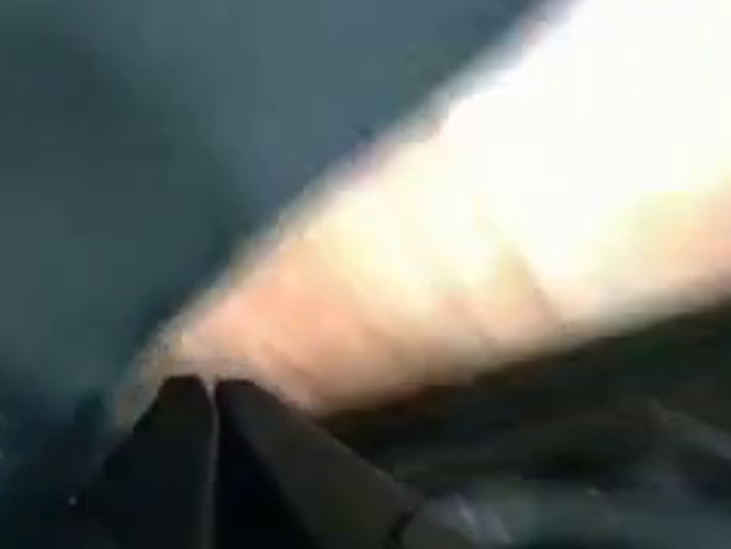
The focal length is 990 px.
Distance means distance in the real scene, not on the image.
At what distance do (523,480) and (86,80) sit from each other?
9.8 centimetres

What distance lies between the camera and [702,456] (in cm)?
16.1

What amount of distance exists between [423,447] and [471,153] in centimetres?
5.9

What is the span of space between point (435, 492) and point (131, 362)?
2.31 inches

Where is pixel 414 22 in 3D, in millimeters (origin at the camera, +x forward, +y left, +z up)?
(127, -6, 32)

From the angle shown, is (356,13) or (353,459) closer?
(353,459)

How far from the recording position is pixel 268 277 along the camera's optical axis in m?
0.166

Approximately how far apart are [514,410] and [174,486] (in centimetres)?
10.9

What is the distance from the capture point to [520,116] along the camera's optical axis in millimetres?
144

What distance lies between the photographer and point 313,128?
137 mm

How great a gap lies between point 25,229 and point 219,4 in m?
0.042

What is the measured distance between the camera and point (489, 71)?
138 mm

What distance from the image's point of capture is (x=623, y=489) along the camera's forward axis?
0.542ft

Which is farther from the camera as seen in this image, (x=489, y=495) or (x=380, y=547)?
(x=489, y=495)

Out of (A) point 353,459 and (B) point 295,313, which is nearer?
(A) point 353,459

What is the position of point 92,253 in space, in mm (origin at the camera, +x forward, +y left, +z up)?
(138, 39, 3)

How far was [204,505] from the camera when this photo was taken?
73 mm

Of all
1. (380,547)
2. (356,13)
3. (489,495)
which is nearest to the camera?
(380,547)

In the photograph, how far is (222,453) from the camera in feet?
0.285

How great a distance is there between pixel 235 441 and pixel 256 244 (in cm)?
6.8

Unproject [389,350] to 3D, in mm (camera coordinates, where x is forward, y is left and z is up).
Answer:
(182, -3, -14)

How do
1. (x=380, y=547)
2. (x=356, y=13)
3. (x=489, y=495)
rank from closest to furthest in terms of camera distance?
(x=380, y=547) < (x=356, y=13) < (x=489, y=495)

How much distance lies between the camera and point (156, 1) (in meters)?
0.116
